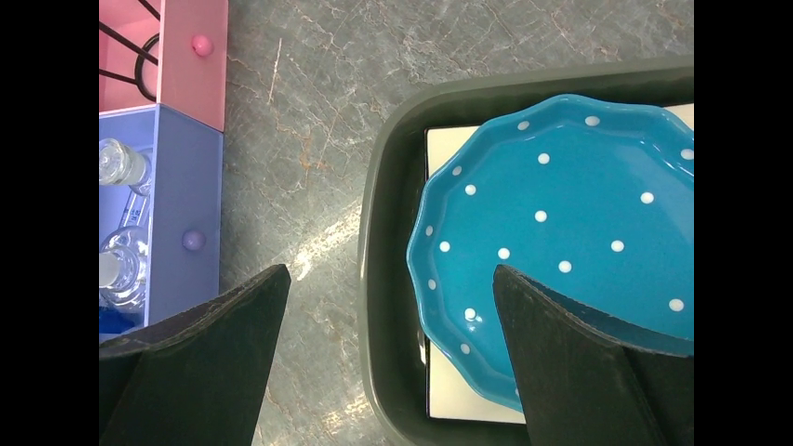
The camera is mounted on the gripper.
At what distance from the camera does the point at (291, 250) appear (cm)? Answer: 33.9 centimeters
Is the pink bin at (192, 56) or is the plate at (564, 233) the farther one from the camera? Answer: the pink bin
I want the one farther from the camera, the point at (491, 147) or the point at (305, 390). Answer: the point at (305, 390)
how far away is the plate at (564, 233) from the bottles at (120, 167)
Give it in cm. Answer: 33.2 centimeters
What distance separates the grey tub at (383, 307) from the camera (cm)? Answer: 26.7 centimeters
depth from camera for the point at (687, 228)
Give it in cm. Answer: 20.7 centimeters
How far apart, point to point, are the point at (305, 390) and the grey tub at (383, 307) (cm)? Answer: 12.5 centimeters
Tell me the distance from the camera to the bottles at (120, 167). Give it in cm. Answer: 28.3 centimeters
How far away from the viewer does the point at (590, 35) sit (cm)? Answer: 28.6 centimeters
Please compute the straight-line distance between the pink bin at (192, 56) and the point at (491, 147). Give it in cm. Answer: 29.1 centimeters
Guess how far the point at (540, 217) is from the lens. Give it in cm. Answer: 23.4 centimeters
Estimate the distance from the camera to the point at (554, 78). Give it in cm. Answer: 23.0 centimeters
